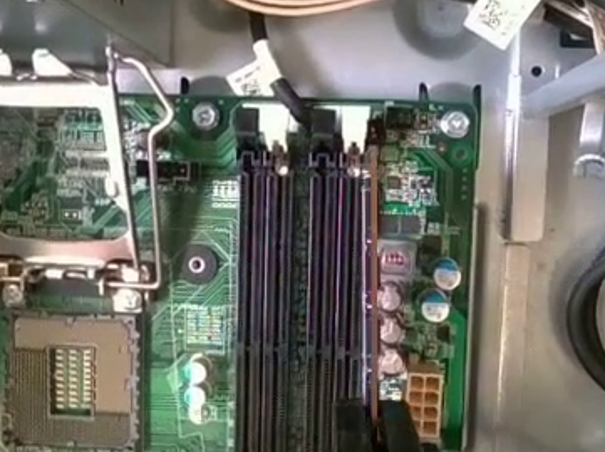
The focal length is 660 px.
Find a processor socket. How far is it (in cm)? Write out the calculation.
Pixel: (74, 375)
Opposite edges: (7, 379), (136, 383)
Size in pixels = √((136 - 7)² + (383 - 379)²) = 129 px
Actual size ≈ 4.0 cm
Distance = focal length · actual size / size in pixels = 660 · 4.0 / 129 = 20.5 cm
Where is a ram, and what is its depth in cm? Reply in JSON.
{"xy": [371, 283], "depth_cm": 18.8}
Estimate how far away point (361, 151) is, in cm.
18.0
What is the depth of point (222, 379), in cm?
19.8
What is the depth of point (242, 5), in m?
0.185
